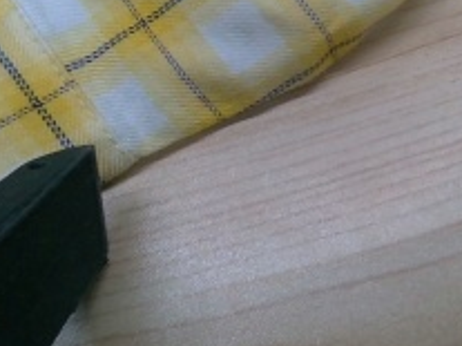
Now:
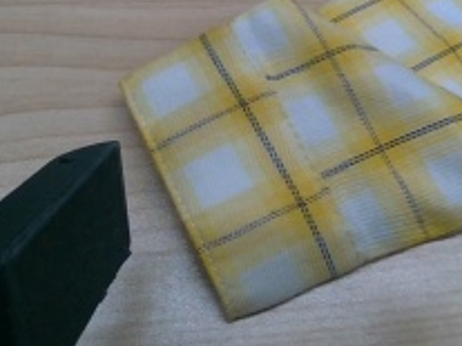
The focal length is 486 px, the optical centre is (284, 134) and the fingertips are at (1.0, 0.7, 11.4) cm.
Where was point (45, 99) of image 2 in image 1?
out of view
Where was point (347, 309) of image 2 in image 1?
[120, 218]
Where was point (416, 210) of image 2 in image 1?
[193, 88]
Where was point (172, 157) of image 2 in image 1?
out of view
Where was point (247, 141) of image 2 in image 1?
out of view
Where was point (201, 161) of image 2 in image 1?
out of view
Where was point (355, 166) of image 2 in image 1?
[112, 49]
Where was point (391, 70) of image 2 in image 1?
out of view
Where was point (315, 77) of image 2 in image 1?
out of view
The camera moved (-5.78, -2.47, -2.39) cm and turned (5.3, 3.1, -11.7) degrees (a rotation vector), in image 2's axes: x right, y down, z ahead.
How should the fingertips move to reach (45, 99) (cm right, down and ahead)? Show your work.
Same point in image 1: out of view, so can't triangulate
Estimated depth ~ 13.8 cm
Right of the camera = (x - centre x) * depth / focal length = (45 - 284) * 13.8 / 486 = -6.8 cm
Down from the camera = (y - centre y) * depth / focal length = (99 - 134) * 13.8 / 486 = -1.0 cm
From the fingertips = (right, down, depth) - fingertips = (-6.8, -1.0, 13.8) - (1.0, 0.7, 11.4) = (-7.8, -1.7, 2.4) cm
Between the fingers? no
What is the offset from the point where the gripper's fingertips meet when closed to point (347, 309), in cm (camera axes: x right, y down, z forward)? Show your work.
Same point in image 1: (120, 218)
Lens distortion: small
With the camera's turn undone = (120, 218) rotated by (-5.3, -3.1, 11.7) degrees = (68, 228)
Parallax in x = 68 - 347 = -279 px
Pixels from centre = 68 - 284 = -216 px
Depth = (focal length * move right - pixels from centre * move ahead) / parallax = (486 * (-5.78) - (-216) * (-2.39)) / (-279) = (-2809.08 - 516.24) / (-279) = -3325.32 / (-279) = 11.9 cm
Right of the camera = (x - centre x) * depth / focal length = (347 - 284) * 11.9 / 486 = 1.5 cm
Down from the camera = (y - centre y) * depth / focal length = (309 - 134) * 11.9 / 486 = 4.3 cm
From the fingertips = (right, down, depth) - fingertips = (1.5, 4.3, 11.9) - (1.0, 0.7, 11.4) = (0.5, 3.6, 0.5) cm
Between the fingers? no
